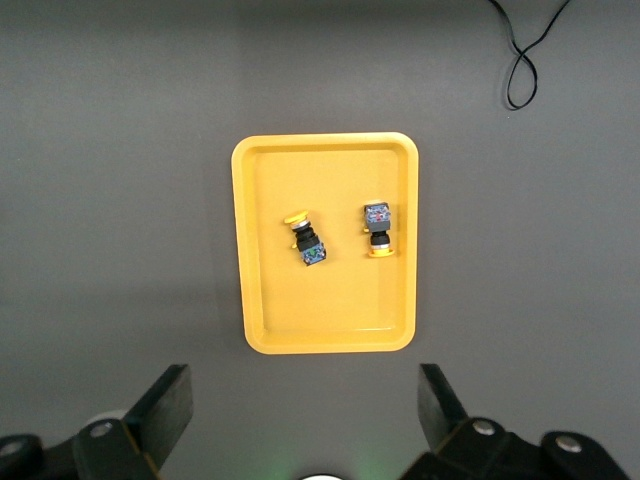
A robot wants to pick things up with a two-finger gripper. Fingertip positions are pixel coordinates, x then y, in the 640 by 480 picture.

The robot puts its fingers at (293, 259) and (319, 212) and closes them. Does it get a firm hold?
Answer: Yes

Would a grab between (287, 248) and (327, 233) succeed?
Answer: Yes

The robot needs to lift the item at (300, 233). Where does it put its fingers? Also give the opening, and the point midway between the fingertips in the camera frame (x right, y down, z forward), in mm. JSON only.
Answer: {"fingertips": [[286, 245], [323, 228]], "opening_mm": 62, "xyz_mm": [-28, -7, 592]}

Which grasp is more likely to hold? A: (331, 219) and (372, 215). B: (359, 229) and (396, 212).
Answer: B

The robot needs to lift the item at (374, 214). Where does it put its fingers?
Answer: [[359, 230], [394, 226]]

